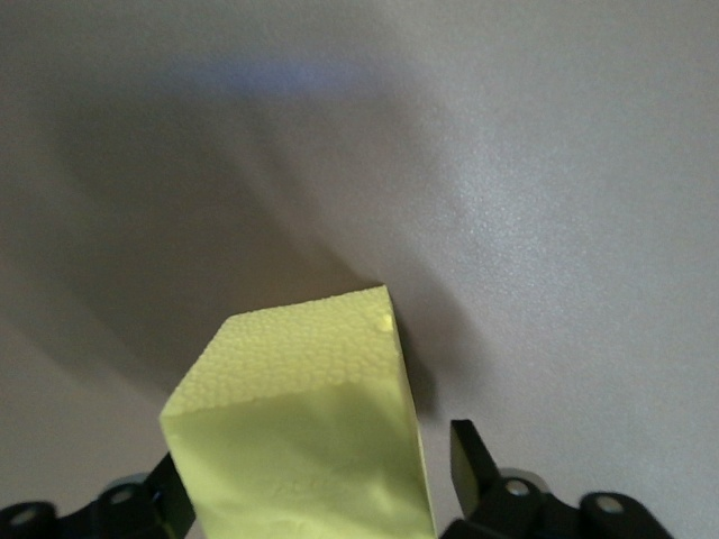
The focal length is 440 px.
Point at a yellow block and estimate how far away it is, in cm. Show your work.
Position in the image: (290, 420)
Endpoints: (173, 458), (413, 411)
Size in the image = sqrt((413 - 173)^2 + (458 - 411)^2) = 245 px
Physical size ≈ 5.8 cm
Depth = focal length * physical size / size in the image = 440 * 5.8 / 245 = 10.4 cm
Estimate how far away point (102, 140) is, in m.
0.141
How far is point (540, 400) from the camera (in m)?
0.165
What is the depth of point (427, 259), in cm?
15.0
